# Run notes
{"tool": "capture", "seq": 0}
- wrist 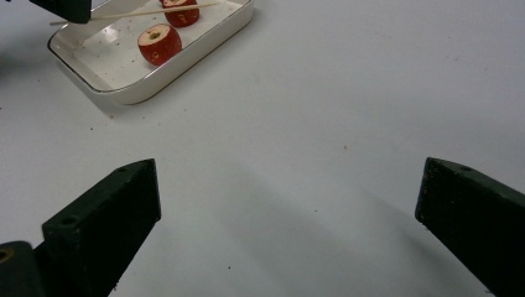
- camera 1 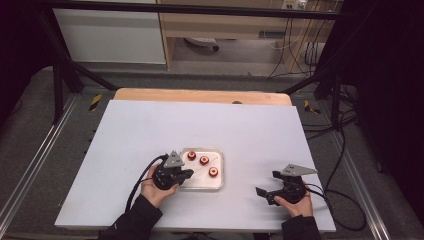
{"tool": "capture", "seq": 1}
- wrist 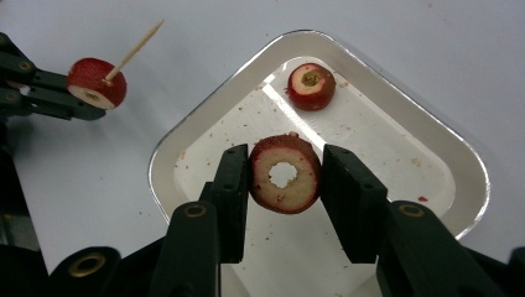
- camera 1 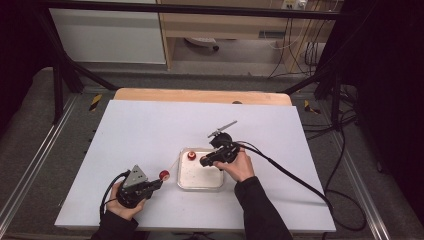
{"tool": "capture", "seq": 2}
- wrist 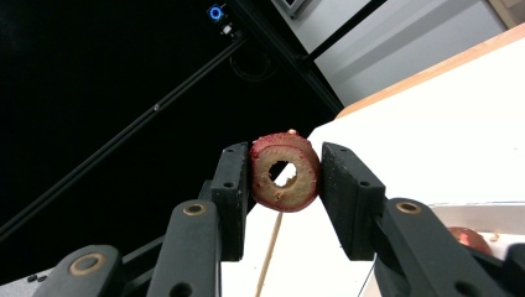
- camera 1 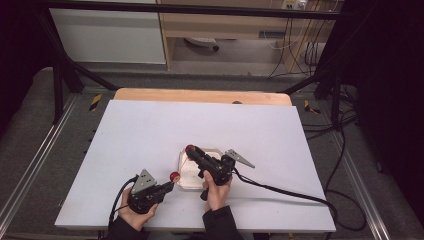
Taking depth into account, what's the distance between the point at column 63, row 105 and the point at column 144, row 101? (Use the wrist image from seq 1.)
approximately 5.9 centimeters
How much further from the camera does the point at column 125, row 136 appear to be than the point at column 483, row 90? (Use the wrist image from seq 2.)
approximately 82.2 centimeters
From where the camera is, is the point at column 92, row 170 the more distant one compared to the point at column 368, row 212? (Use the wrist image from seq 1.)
yes
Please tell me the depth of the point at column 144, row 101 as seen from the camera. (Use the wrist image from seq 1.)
approximately 22.1 centimeters
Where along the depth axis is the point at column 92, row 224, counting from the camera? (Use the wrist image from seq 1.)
approximately 20.1 centimeters
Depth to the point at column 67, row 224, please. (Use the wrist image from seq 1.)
approximately 20.7 centimeters
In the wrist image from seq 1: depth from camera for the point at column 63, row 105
approximately 17.1 centimeters
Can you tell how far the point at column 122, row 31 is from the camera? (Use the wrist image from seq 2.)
approximately 117.8 centimeters
